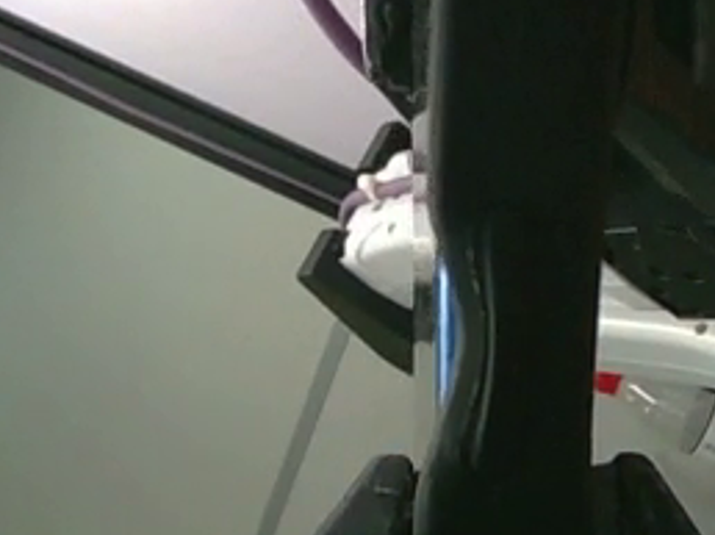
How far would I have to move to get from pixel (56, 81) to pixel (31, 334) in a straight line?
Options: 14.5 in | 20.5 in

14.5 in

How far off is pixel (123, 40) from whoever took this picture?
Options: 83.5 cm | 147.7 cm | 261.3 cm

83.5 cm

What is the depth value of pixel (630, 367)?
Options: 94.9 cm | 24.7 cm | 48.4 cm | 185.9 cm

48.4 cm

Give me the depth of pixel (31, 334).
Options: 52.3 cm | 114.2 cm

114.2 cm

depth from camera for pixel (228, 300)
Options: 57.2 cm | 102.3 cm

102.3 cm

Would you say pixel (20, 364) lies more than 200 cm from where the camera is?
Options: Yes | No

No

